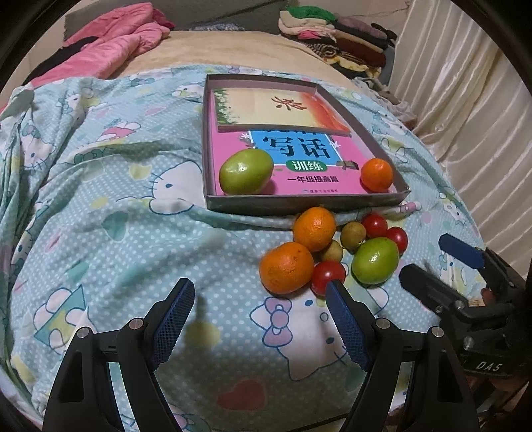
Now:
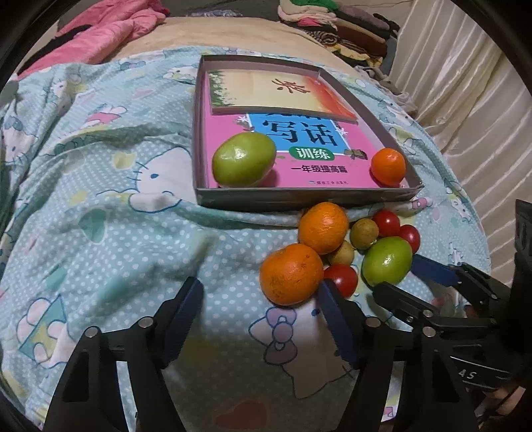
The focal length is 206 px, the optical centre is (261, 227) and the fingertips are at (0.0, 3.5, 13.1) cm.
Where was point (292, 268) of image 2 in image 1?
[286, 260]
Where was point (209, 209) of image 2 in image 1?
[217, 213]
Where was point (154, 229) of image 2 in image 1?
[170, 229]
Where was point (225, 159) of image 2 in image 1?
[230, 172]
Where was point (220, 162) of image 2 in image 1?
[226, 175]
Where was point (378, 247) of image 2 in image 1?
[365, 246]
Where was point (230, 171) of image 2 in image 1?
[234, 182]
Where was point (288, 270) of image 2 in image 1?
[283, 262]
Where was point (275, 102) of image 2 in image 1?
[274, 119]
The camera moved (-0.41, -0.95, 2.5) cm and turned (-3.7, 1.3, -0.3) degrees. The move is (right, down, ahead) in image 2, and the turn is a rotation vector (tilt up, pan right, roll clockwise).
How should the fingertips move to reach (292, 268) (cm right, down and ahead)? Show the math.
Same point in image 1: (286, 260)
Lens distortion: small
With the camera's turn undone = (286, 260) rotated by (3.7, -1.3, 0.3) degrees = (281, 247)
Parallax in y = 247 - 268 = -21 px
Pixels from centre = 247 - 227 = 20 px
Depth = (focal length * move down - pixels from centre * move ahead) / parallax = (206 * (-0.95) - 20 * 2.5) / (-21) = (-195.7 - 50) / (-21) = -245.7 / (-21) = 11.7 cm
Right of the camera = (x - centre x) * depth / focal length = (292 - 261) * 11.7 / 206 = 1.8 cm
Down from the camera = (y - centre y) * depth / focal length = (268 - 227) * 11.7 / 206 = 2.3 cm
Offset = (right, down, depth) - fingertips = (1.8, 2.3, 11.7) - (0.0, 3.5, 13.1) = (1.8, -1.2, -1.4) cm
Between the fingers? maybe
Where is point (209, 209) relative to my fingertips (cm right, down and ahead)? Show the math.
Same point in image 1: (217, 213)
Lens distortion: small
With the camera's turn undone = (217, 213) rotated by (3.7, -1.3, 0.3) degrees = (212, 199)
Parallax in y = 199 - 209 = -10 px
Pixels from centre = 199 - 227 = -28 px
Depth = (focal length * move down - pixels from centre * move ahead) / parallax = (206 * (-0.95) - (-28) * 2.5) / (-10) = (-195.7 - (-70)) / (-10) = -125.7 / (-10) = 12.6 cm
Right of the camera = (x - centre x) * depth / focal length = (209 - 261) * 12.6 / 206 = -3.2 cm
Down from the camera = (y - centre y) * depth / focal length = (209 - 227) * 12.6 / 206 = -1.1 cm
Offset = (right, down, depth) - fingertips = (-3.2, -1.1, 12.6) - (0.0, 3.5, 13.1) = (-3.2, -4.6, -0.5) cm
Between the fingers? no
